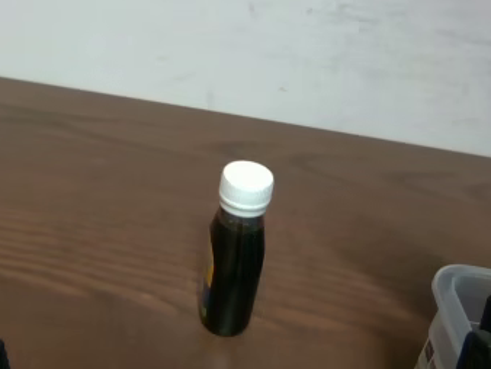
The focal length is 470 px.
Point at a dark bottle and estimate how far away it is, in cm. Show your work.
Position in the image: (246, 183)
Edge pixels: (210, 244), (263, 252)
Apparent size = sqrt((263 - 210)^2 + (252 - 244)^2) = 54 px
True size ≈ 3.2 cm
Distance = focal length * true size / apparent size = 470 * 3.2 / 54 = 27.9 cm
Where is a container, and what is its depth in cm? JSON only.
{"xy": [467, 284], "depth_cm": 23.0}
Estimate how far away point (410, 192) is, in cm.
50.8
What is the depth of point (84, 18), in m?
0.58
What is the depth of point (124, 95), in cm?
62.4
